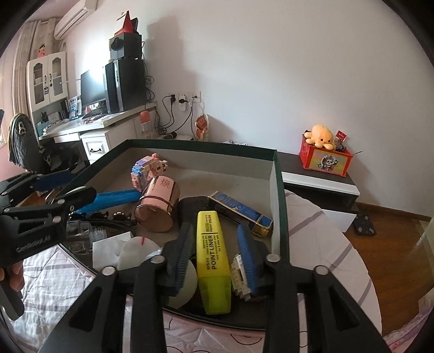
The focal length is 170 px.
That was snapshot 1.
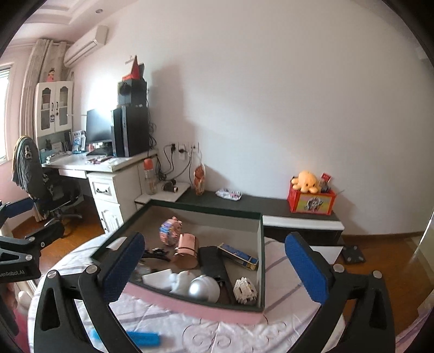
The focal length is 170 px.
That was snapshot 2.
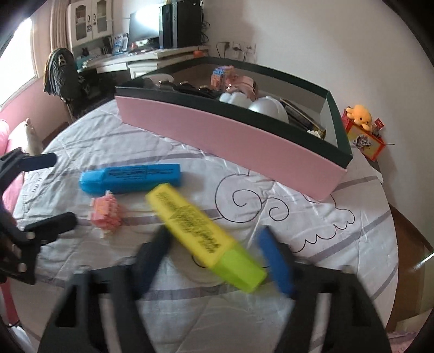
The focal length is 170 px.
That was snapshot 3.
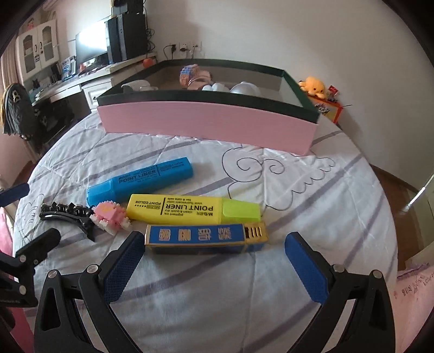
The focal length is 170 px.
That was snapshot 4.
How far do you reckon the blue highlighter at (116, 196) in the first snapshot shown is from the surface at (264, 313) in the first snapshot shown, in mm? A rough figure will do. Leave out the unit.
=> 210
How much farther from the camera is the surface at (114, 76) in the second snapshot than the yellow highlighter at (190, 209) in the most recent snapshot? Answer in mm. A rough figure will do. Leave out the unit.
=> 1066
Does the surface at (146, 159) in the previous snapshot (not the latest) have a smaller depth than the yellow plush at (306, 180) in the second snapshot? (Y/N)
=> Y
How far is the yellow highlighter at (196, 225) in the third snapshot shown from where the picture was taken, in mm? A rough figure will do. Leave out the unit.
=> 103
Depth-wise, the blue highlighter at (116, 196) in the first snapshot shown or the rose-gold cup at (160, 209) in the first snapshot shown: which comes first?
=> rose-gold cup
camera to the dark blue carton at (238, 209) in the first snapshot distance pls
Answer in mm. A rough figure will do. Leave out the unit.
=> 184
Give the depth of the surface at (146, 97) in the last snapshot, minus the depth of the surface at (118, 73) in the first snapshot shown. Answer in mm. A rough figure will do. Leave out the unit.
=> -566
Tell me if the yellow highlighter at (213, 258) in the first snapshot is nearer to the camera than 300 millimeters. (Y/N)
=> Y
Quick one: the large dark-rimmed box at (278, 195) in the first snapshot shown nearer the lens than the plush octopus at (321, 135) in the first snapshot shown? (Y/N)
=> Y
